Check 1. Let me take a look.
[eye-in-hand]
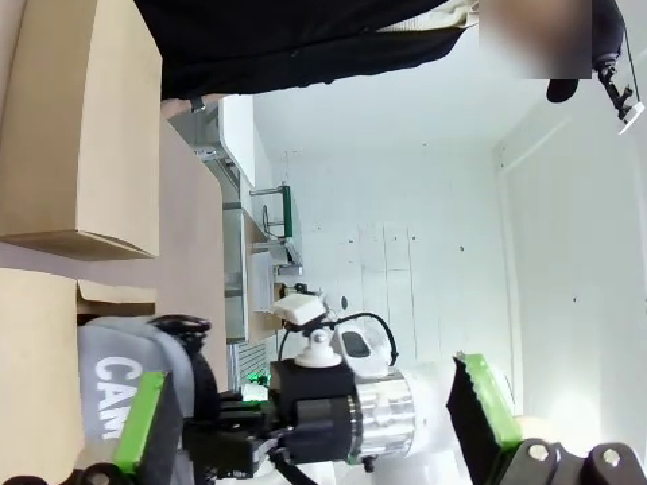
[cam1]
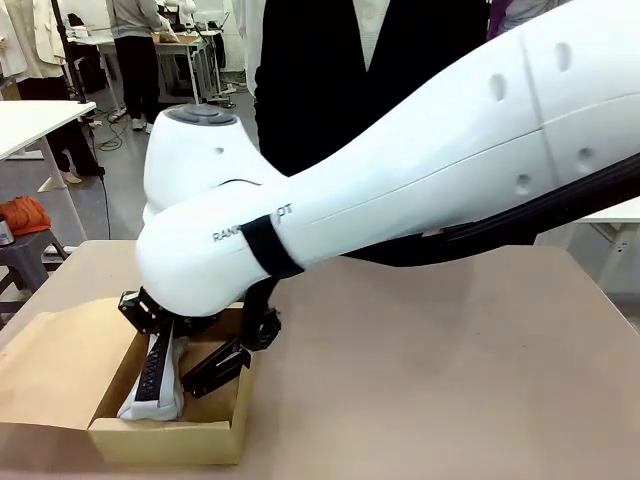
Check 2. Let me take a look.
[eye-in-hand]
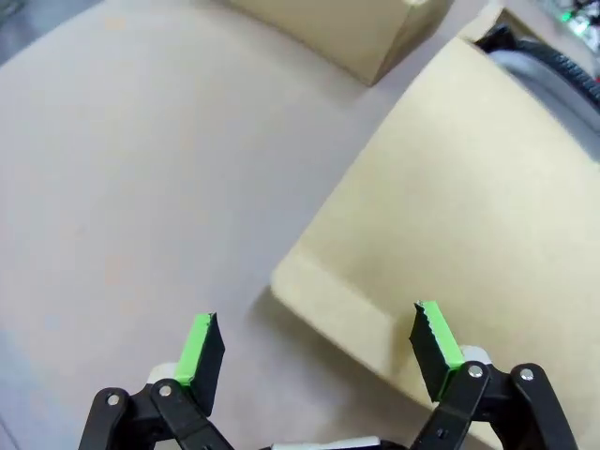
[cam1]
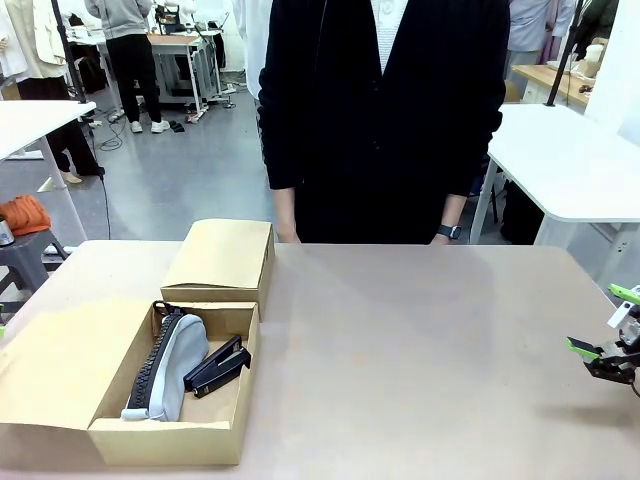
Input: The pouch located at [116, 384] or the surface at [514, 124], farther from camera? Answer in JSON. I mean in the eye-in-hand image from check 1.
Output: {"result": "surface at [514, 124]"}
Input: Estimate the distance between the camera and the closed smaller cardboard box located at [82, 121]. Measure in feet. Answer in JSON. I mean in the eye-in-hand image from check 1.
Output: {"result_ft": 1.1}
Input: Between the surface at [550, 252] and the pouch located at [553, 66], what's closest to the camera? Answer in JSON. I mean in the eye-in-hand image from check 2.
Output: {"result": "surface at [550, 252]"}
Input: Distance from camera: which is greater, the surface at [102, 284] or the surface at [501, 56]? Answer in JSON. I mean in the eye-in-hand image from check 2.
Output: {"result": "surface at [501, 56]"}
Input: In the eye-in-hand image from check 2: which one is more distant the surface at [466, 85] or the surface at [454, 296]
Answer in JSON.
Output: {"result": "surface at [466, 85]"}
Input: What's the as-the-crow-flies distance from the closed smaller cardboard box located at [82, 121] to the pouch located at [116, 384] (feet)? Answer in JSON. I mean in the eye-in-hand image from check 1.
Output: {"result_ft": 0.7}
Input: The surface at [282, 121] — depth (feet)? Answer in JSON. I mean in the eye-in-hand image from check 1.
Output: {"result_ft": 11.4}
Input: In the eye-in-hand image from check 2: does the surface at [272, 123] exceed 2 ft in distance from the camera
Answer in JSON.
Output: {"result": false}
